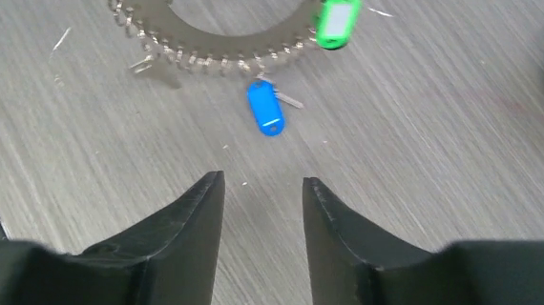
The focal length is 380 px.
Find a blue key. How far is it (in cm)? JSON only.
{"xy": [266, 110], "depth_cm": 30.2}
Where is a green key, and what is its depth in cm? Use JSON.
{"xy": [335, 19], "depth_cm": 23.5}
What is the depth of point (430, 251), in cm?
30.8
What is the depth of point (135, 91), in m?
0.31
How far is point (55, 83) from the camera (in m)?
0.31
